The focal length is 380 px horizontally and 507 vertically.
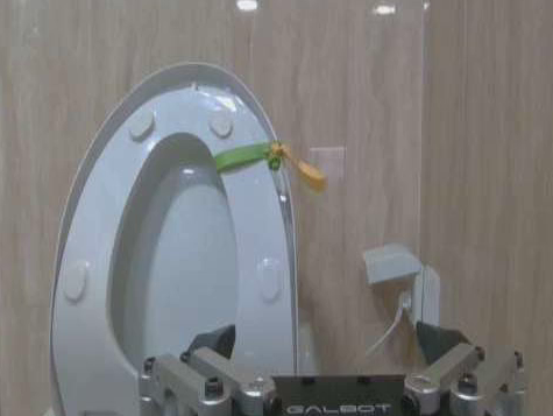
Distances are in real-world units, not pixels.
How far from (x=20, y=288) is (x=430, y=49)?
1087 millimetres

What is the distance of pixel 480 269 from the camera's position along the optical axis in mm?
584

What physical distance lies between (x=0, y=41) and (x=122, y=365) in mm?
751

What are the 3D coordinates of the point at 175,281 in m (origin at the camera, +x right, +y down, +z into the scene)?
(-0.173, 0.095, 0.662)

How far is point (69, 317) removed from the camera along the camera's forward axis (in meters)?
0.601

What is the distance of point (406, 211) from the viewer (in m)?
0.910

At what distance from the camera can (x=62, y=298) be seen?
1.980 feet

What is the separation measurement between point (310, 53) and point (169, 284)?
52.6 centimetres

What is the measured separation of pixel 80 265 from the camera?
2.002 ft

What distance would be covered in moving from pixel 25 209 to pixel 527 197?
3.559 ft

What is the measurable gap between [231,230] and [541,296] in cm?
46.2

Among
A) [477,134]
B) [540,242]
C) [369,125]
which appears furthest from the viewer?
[369,125]

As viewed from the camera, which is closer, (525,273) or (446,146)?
(525,273)

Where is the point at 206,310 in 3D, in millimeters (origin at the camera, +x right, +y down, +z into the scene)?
(-118, 131, 650)

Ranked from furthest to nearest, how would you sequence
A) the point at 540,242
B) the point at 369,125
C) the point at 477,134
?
the point at 369,125, the point at 477,134, the point at 540,242

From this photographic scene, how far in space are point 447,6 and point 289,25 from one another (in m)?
0.361

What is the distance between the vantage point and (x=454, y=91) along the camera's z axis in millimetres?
699

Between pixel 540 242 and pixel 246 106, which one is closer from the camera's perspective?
pixel 540 242

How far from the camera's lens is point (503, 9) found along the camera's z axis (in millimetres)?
529

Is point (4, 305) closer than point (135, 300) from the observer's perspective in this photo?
No

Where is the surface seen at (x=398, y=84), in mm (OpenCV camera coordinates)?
(298, -226, 898)

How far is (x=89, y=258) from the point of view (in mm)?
612

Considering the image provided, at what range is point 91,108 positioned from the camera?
0.962m
